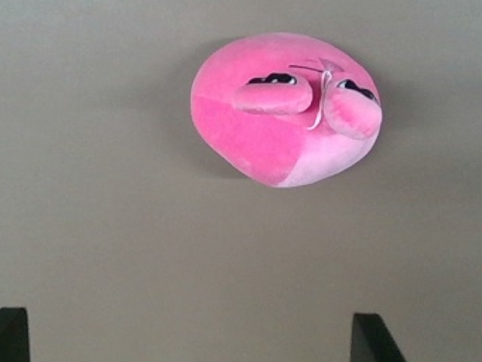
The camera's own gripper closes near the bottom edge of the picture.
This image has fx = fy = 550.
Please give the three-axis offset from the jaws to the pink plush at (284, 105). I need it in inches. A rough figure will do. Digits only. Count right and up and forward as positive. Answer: [2, 3, 11]
